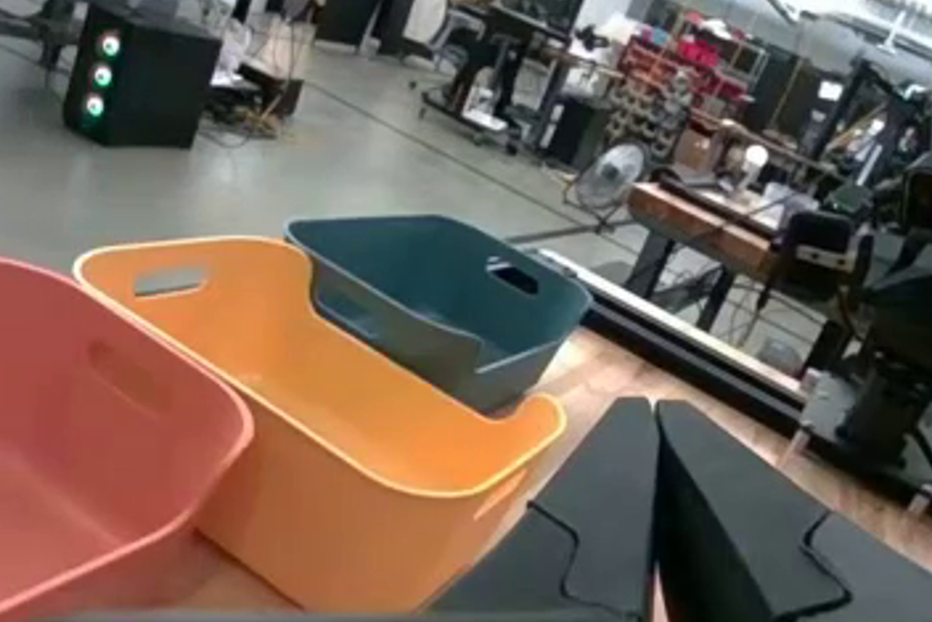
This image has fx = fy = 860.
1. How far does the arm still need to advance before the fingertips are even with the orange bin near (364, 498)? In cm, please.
16.3 cm
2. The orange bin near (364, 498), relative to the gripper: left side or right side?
left
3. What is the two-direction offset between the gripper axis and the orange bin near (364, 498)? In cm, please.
left by 8.9 cm and down by 11.5 cm
